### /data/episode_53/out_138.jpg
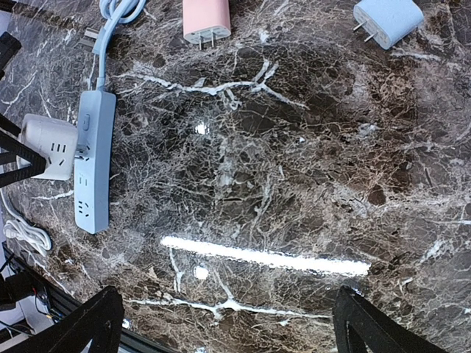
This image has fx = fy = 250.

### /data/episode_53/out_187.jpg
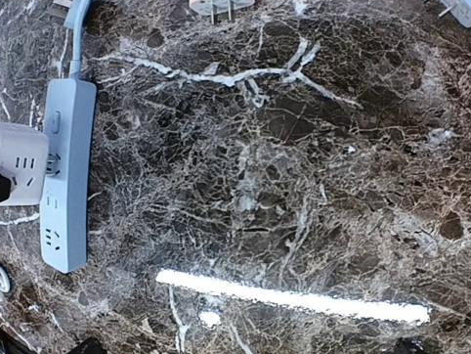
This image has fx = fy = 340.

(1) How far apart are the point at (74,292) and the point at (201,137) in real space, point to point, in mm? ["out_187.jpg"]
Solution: 221 mm
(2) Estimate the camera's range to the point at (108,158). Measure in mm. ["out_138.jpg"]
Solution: 278 mm
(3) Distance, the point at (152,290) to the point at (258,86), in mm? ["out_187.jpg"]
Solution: 182 mm
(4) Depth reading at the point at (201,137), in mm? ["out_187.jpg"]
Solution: 234 mm
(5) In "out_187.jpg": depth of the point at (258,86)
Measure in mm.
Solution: 214 mm
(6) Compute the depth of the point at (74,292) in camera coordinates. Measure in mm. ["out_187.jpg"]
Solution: 310 mm
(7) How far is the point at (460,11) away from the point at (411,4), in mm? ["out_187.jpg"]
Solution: 32 mm
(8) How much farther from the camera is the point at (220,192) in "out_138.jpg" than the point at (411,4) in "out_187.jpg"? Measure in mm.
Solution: 65 mm
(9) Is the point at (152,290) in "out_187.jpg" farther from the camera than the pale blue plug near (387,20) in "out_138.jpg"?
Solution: yes
